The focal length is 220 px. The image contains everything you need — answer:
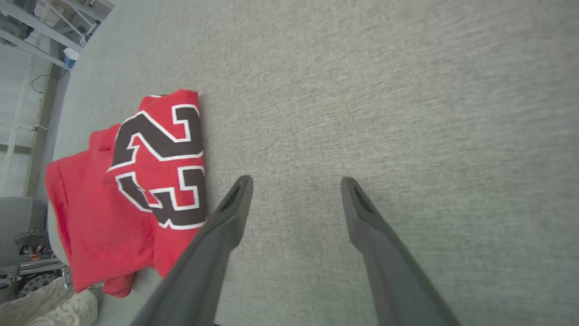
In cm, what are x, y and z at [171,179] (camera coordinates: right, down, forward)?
(-8.0, 1.2, 15.2)

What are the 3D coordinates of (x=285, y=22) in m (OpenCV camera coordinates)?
(-0.002, -0.091, 0.144)

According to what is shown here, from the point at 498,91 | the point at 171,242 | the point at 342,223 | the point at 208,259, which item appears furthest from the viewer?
the point at 171,242

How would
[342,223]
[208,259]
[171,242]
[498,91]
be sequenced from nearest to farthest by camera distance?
[208,259]
[498,91]
[342,223]
[171,242]

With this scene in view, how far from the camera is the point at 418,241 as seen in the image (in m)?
0.101

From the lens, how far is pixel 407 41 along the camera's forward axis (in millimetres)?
106

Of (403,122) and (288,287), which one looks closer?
(403,122)

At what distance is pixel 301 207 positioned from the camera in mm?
130

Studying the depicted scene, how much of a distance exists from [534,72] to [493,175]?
43 mm

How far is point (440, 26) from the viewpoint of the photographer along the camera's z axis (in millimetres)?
99

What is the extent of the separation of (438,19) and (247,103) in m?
0.114

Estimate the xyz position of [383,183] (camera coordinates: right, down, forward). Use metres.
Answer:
(0.046, 0.011, 0.109)

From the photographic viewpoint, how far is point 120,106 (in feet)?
0.836

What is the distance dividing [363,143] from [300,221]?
57 millimetres

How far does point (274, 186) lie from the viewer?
14.0cm

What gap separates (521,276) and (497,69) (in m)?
0.083

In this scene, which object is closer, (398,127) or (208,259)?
(208,259)

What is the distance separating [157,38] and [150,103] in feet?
0.361

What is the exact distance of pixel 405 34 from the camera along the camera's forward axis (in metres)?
0.107

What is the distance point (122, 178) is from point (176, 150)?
4.9 cm

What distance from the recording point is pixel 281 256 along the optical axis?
0.448ft

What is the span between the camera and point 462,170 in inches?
3.66
